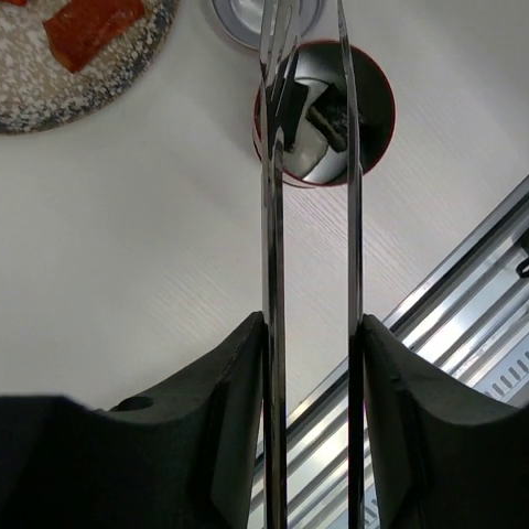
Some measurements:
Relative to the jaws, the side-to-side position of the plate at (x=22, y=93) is 21 cm left.
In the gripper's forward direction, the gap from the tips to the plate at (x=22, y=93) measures 21 cm.
